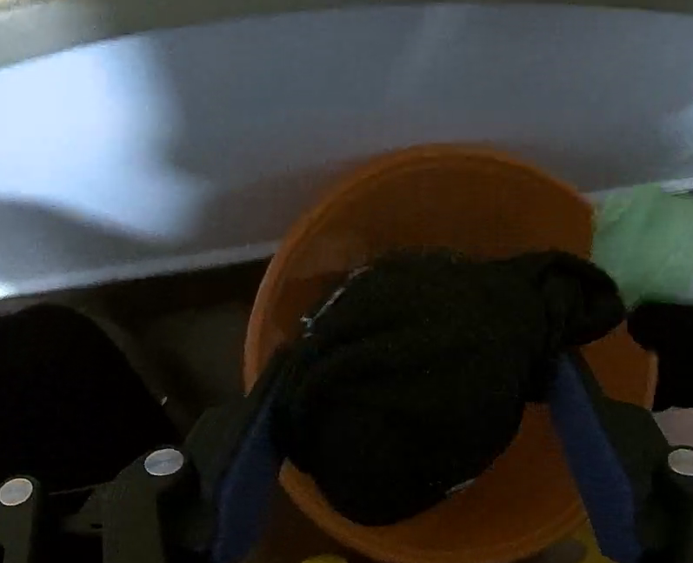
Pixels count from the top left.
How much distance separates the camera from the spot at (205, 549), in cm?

Maybe 6.9 centimetres.

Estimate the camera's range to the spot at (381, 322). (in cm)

Estimated at 10.4 centimetres.

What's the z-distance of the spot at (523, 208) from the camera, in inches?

Its depth is about 12.5 inches.

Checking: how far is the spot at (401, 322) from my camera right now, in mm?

Around 103 millimetres.

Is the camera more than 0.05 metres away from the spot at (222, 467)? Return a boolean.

true

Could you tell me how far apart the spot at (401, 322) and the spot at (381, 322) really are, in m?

It comes to 0.004 metres.

